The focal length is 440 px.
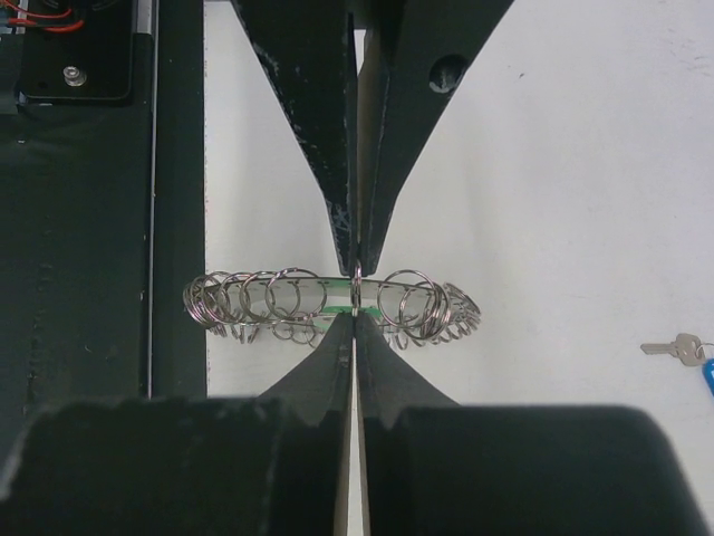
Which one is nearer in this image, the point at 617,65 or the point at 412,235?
the point at 412,235

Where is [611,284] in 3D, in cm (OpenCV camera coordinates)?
(20.1, 0.8, 34.2)

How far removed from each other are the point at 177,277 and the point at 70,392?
0.091 meters

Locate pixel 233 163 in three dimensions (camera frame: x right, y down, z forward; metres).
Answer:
(-0.091, -0.080, 0.316)

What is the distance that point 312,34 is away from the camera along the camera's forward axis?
8.0 cm

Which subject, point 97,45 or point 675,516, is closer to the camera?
point 675,516

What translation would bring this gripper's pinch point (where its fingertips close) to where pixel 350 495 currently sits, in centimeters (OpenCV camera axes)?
(-0.1, 4.0, -3.7)

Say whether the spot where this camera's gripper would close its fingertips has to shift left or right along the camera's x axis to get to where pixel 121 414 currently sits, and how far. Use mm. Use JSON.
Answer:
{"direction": "left", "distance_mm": 17}

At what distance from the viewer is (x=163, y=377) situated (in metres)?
0.271

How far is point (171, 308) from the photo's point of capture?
0.283 m

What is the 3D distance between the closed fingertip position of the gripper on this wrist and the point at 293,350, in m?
0.147

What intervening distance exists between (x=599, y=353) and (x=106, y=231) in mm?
359

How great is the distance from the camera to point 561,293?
1.089 ft

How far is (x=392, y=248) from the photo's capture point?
0.318 metres

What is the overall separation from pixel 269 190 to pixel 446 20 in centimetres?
25.0

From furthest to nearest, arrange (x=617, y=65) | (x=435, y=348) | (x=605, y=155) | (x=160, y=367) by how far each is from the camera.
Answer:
(x=617, y=65) → (x=605, y=155) → (x=435, y=348) → (x=160, y=367)

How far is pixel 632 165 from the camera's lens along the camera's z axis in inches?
14.93

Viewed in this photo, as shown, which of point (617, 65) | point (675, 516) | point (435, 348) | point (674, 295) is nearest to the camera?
point (675, 516)

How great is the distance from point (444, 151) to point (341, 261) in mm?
237

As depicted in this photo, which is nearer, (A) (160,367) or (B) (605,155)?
(A) (160,367)

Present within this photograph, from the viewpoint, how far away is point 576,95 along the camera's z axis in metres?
0.391

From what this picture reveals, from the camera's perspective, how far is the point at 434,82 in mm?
92

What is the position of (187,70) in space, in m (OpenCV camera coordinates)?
(-0.132, -0.157, 0.334)

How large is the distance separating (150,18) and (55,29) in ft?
0.212

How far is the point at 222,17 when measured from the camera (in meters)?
0.351

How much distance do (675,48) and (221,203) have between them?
18.37 inches

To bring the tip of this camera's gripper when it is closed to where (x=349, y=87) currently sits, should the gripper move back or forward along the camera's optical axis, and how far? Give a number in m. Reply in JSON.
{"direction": "back", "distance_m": 0.056}
